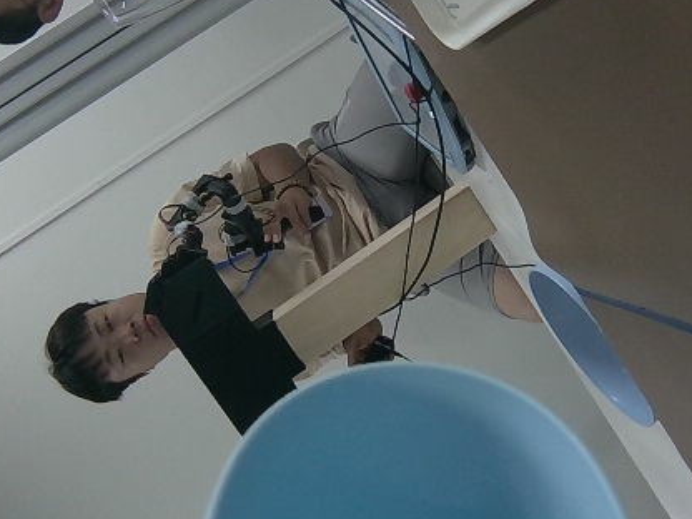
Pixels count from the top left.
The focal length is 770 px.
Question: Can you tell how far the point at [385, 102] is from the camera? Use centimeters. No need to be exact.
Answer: 145

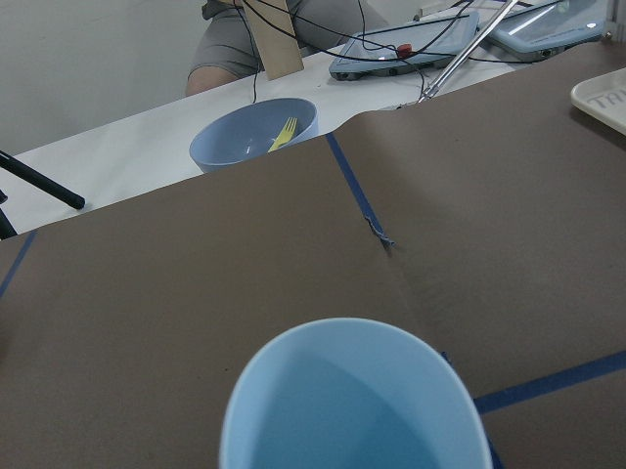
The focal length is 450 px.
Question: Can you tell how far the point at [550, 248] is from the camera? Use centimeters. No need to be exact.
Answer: 34

